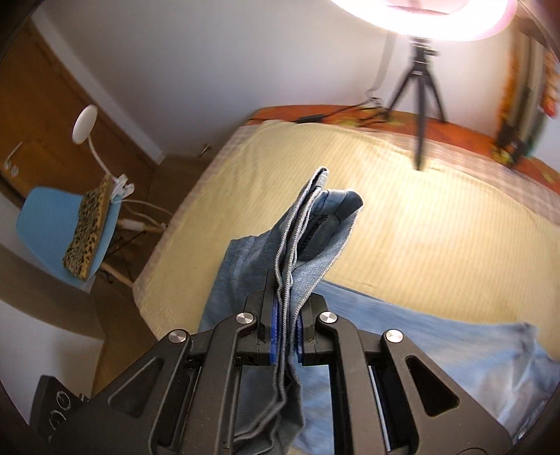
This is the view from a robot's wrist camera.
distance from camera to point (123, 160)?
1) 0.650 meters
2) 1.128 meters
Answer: 2) 1.128 meters
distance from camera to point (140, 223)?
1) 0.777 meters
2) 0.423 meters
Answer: 1) 0.777 meters
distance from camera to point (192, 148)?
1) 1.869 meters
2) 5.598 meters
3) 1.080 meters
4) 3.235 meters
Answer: 3) 1.080 meters
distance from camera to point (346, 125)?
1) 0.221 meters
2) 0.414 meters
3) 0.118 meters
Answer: 2) 0.414 meters
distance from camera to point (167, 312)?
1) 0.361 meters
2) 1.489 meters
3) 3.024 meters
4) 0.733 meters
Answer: 1) 0.361 meters
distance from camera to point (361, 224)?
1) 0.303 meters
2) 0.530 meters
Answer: 1) 0.303 meters
